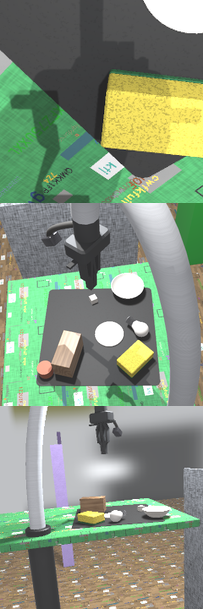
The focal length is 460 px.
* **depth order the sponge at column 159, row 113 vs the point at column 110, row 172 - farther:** The point at column 110, row 172.
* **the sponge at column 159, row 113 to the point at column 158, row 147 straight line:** 0.037 metres.
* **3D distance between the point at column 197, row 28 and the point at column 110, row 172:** 0.181 metres.
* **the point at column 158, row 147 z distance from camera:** 0.395 metres.
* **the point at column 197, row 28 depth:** 0.360 metres.
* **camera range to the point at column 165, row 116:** 0.375 metres.
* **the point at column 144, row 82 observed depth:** 0.380 metres.
